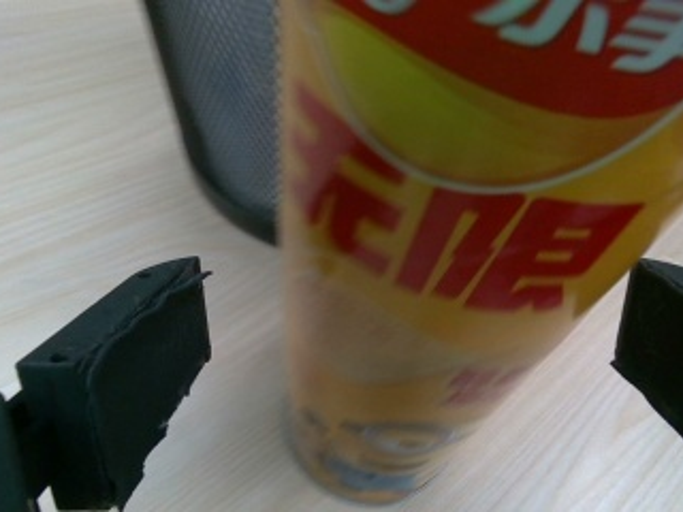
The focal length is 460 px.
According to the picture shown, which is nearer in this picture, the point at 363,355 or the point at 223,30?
the point at 363,355

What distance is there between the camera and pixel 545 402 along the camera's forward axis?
0.636ft

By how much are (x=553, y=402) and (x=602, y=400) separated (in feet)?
0.079

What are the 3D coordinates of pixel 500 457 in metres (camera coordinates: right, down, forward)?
(0.063, 0.080, 0.178)

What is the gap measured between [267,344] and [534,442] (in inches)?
4.61

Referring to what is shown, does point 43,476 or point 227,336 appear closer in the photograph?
point 43,476

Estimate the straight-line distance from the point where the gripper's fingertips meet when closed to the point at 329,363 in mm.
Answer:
27

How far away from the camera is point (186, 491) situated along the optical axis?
0.162m

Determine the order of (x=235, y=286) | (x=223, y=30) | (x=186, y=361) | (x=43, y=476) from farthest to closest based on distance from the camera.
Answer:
(x=235, y=286), (x=223, y=30), (x=186, y=361), (x=43, y=476)

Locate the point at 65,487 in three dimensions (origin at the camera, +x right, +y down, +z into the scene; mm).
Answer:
(-38, 32, 66)

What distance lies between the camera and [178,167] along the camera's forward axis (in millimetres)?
259

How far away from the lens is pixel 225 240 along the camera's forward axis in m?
0.231

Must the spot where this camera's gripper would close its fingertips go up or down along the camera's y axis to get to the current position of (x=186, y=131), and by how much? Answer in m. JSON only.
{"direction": "up", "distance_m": 0.065}

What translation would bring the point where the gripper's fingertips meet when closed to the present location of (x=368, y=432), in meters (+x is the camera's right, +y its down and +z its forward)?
(-0.010, 0.038, 0.008)

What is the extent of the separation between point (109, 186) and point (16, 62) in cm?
13.4

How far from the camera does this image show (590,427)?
18.8 centimetres

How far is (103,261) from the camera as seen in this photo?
0.217 metres

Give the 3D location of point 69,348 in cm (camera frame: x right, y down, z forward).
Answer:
(-3.6, 1.2, 6.4)

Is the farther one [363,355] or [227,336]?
[227,336]

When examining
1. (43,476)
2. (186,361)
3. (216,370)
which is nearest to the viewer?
(43,476)

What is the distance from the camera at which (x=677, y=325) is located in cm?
7.5

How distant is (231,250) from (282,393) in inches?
3.01

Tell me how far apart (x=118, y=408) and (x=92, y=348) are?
0.033 ft

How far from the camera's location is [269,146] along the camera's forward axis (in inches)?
7.67

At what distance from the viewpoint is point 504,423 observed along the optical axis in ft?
0.612

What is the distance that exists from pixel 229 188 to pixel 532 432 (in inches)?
6.79

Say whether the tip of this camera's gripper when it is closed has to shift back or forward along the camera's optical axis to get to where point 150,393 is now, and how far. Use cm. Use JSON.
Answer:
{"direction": "back", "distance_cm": 3.7}
